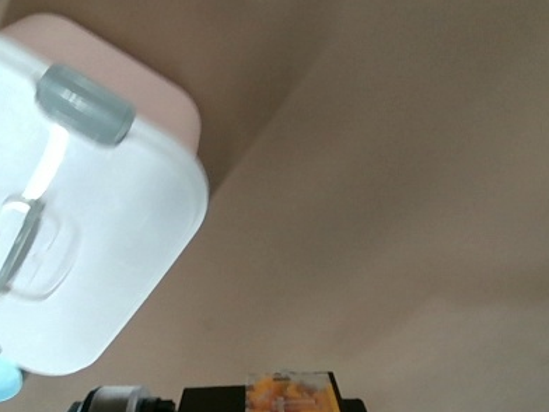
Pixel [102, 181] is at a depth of 41.0 cm.
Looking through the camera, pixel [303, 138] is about 55.7 cm away.
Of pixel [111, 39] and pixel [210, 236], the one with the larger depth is pixel [210, 236].
